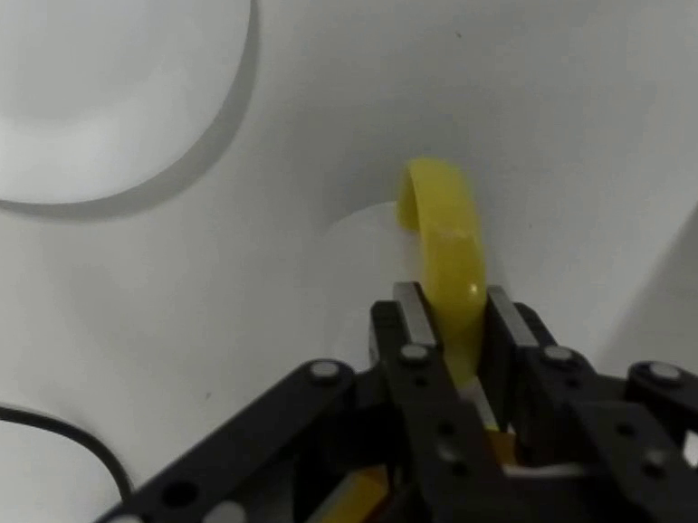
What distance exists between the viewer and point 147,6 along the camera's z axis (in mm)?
213

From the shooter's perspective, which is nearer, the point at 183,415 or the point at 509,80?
the point at 509,80

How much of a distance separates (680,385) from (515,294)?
0.567 feet

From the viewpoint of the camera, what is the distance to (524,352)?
133 millimetres

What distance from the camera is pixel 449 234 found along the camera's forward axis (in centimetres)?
16.0

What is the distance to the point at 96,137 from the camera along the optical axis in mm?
242

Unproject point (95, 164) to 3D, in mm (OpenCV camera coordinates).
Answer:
(-102, -39, 245)

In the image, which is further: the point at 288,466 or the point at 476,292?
the point at 476,292

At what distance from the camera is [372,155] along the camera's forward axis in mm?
249

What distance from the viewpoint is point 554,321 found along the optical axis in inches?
11.85

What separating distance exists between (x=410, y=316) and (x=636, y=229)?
0.161 metres

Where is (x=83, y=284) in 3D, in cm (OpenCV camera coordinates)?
(-13.1, 1.1, 30.3)

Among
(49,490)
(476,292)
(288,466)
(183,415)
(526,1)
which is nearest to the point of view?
(288,466)

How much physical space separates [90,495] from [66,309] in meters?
0.181

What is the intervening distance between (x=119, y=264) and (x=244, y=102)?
0.359 feet

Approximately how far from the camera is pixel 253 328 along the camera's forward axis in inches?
12.40

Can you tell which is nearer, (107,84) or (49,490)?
(107,84)

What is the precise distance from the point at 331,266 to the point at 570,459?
18.9 centimetres

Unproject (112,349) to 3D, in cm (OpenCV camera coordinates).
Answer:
(-12.8, 4.8, 33.2)

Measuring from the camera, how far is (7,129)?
0.804ft

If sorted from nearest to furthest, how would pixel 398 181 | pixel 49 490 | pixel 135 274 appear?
1. pixel 398 181
2. pixel 135 274
3. pixel 49 490

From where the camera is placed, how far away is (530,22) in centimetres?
21.3

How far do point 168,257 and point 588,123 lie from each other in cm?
18.9
